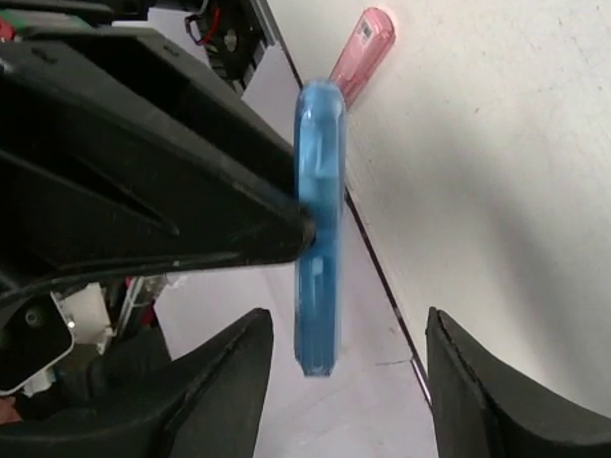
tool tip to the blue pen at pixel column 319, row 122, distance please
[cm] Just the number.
5.7
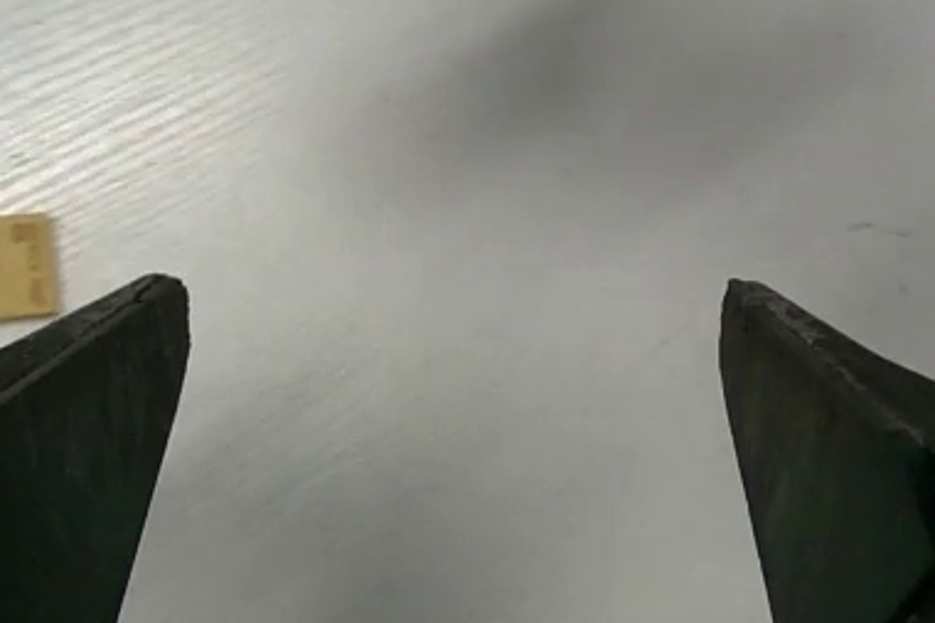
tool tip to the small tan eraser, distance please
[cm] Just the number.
20.9
